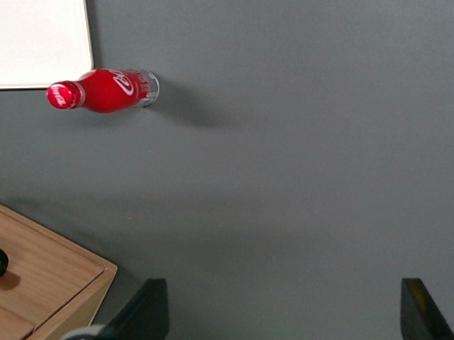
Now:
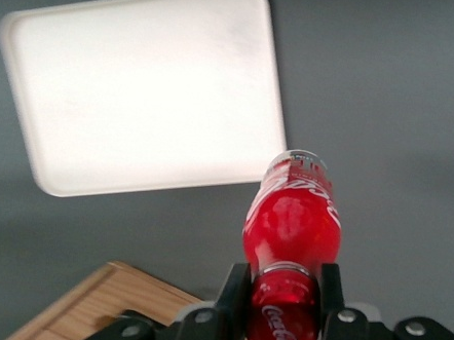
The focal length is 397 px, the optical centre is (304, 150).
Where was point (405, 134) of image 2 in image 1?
[207, 49]
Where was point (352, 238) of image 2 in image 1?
[158, 152]
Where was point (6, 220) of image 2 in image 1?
out of view
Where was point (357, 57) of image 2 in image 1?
out of view
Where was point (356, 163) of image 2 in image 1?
[162, 76]
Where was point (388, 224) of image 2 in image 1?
[192, 139]
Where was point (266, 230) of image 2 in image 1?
moved
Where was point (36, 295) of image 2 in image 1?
out of view
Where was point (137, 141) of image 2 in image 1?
out of view
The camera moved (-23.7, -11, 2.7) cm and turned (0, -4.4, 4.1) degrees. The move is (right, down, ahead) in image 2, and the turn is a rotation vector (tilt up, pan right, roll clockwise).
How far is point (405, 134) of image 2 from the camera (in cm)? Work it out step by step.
In image 1: (207, 49)
Lens distortion: small
Without the rotation = (207, 49) rotated by (0, 4.4, -4.1) degrees = (232, 57)
Shift in x = 232 - 405 = -173 px
Pixels from centre = 232 - 304 = -72 px
Depth = (focal length * move right - pixels from centre * move ahead) / shift = (397 * (-23.7) - (-72) * 2.7) / (-173) = (-9408.9 - (-194.4)) / (-173) = -9214.5 / (-173) = 53.3 cm
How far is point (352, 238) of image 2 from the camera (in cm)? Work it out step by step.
In image 1: (158, 152)
Lens distortion: small
Without the rotation = (158, 152) rotated by (0, 4.4, -4.1) degrees = (192, 161)
Shift in x = 192 - 352 = -160 px
Pixels from centre = 192 - 304 = -112 px
Depth = (focal length * move right - pixels from centre * move ahead) / shift = (397 * (-23.7) - (-112) * 2.7) / (-160) = (-9408.9 - (-302.4)) / (-160) = -9106.5 / (-160) = 56.9 cm
